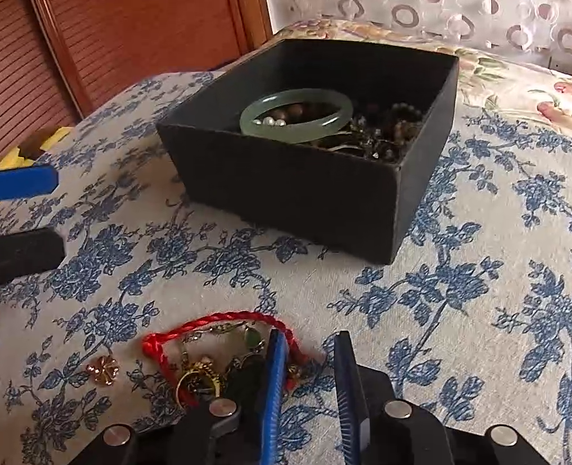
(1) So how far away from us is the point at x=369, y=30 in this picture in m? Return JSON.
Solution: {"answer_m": 1.163}
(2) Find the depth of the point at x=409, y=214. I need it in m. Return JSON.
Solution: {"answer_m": 0.151}
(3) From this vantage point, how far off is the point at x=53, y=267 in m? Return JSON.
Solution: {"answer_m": 0.116}
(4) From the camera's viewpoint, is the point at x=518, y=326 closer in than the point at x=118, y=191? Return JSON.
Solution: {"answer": true}
